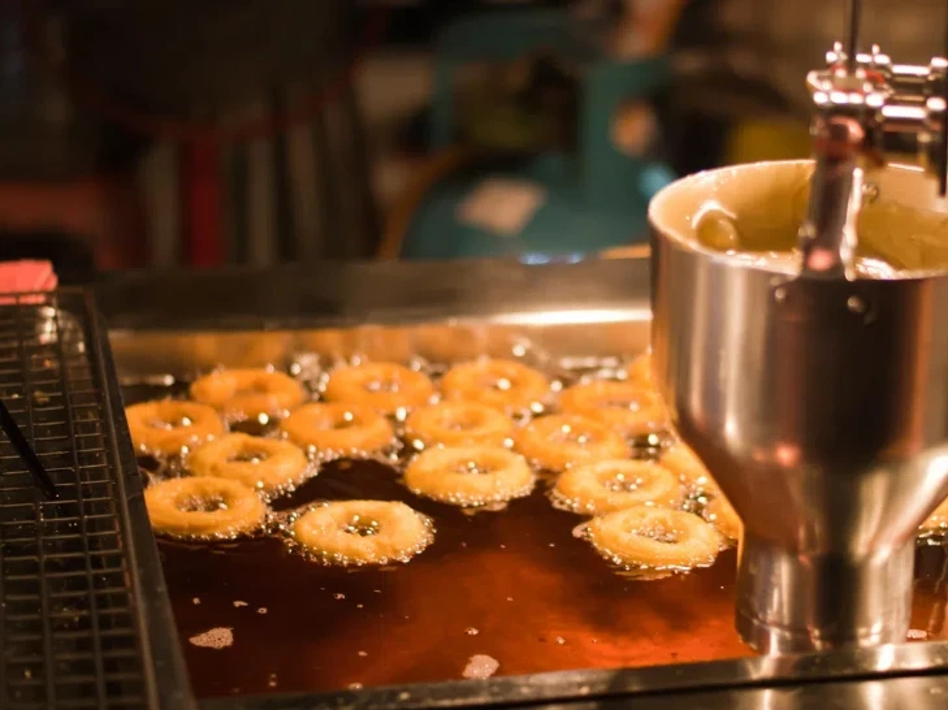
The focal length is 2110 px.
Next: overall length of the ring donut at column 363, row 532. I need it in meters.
0.079 m

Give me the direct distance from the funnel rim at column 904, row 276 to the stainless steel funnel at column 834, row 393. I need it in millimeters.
61 mm

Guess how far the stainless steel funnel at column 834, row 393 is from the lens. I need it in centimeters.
92.5 cm

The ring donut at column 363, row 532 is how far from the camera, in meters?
1.215 m

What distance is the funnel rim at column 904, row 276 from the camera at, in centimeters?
90.4 cm

